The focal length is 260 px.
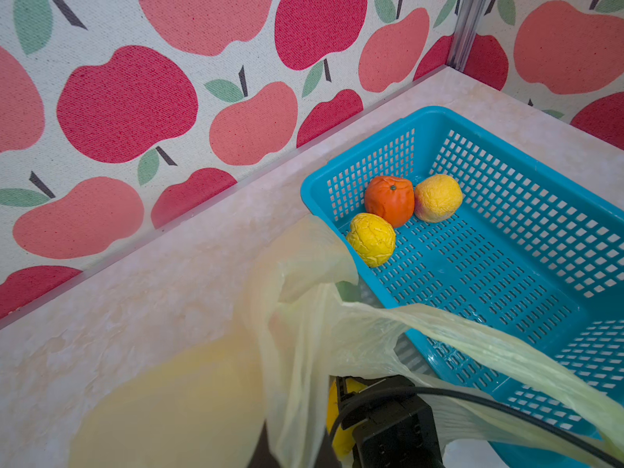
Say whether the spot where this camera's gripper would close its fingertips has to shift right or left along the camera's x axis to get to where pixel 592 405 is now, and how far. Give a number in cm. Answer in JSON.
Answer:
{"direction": "right", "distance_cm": 13.6}

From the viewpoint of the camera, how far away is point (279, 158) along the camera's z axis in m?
0.572

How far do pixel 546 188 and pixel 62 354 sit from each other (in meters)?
0.704

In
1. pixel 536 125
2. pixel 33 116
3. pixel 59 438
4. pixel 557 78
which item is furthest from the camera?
pixel 557 78

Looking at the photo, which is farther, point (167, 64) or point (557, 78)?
point (557, 78)

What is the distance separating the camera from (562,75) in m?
0.539

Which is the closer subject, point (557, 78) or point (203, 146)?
point (203, 146)

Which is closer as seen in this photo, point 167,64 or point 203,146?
point 167,64

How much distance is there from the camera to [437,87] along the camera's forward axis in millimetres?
603

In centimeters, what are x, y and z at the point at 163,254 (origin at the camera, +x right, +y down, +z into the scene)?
(-26.9, 3.5, 45.5)

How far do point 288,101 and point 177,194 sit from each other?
0.272 meters

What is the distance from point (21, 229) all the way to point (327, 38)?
1.908 ft

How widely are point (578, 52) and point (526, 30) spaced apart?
3.91 inches

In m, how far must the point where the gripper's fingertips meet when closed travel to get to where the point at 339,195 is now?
0.334

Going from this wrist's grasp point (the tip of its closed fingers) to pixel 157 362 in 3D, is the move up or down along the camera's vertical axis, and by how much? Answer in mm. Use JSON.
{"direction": "down", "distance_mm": 123}

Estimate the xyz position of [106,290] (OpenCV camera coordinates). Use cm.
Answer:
(-35.5, 9.1, 42.9)

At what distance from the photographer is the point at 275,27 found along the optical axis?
0.407 meters

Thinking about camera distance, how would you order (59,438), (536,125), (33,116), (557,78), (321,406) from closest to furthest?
1. (321,406)
2. (33,116)
3. (59,438)
4. (536,125)
5. (557,78)

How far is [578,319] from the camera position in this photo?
1.122ft

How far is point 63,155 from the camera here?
1.144 feet

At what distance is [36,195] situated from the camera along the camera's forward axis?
36.0 cm

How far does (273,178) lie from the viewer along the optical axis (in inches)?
20.49

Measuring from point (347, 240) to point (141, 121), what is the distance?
0.352m

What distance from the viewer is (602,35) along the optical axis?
47.1 cm

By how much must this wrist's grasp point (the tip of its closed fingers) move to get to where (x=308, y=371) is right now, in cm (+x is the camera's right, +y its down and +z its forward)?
(0.6, -0.7, -0.8)

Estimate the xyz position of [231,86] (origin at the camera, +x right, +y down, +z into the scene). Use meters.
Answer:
(-0.135, -0.230, 0.424)

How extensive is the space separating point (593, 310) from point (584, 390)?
0.938 feet
